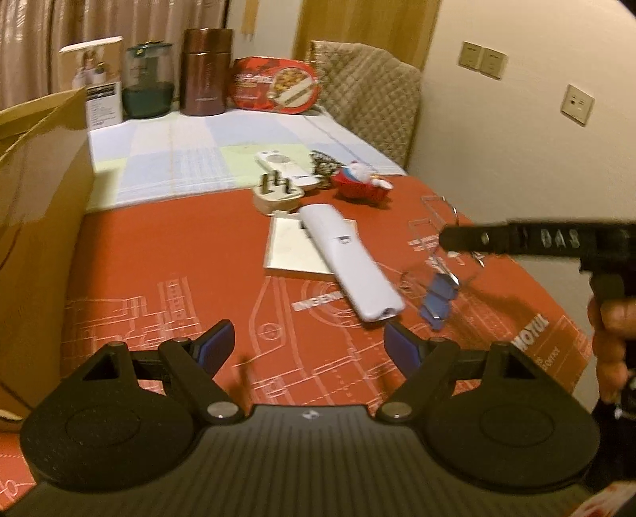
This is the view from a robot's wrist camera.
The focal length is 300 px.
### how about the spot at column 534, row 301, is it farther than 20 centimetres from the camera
yep

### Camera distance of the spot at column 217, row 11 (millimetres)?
Roughly 1032 millimetres from the viewpoint.

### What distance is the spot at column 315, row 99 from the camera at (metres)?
It's about 0.615 metres away.

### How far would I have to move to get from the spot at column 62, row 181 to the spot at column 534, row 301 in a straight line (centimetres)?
Estimated: 51.1 centimetres.

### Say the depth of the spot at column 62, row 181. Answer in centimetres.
The camera is 18.8 centimetres from the spot at column 62, row 181.

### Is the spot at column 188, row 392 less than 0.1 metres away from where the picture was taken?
yep

